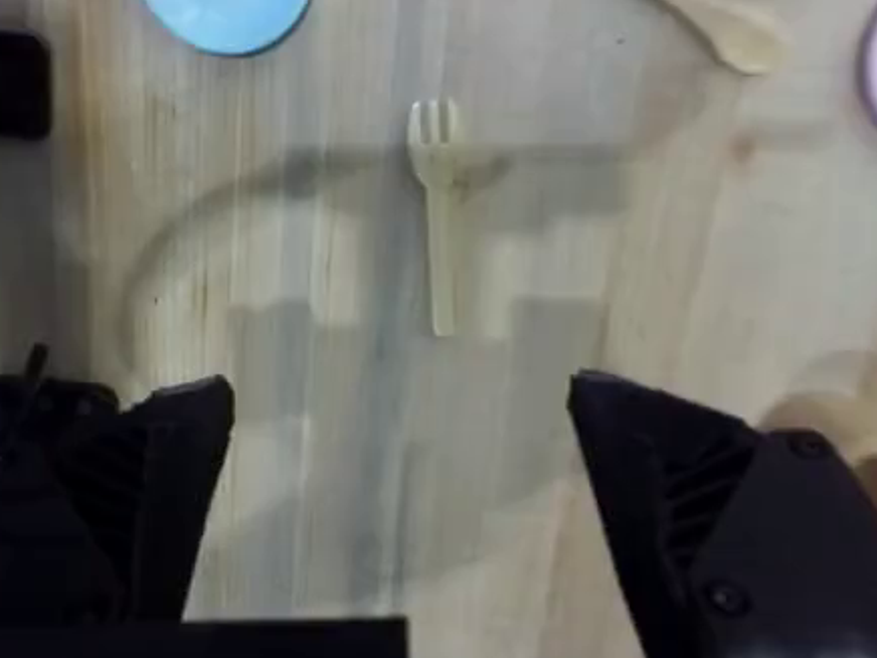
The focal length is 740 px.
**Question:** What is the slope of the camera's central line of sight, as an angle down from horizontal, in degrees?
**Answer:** ~75 deg

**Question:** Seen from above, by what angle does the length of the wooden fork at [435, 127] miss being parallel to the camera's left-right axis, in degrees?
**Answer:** ~90 deg

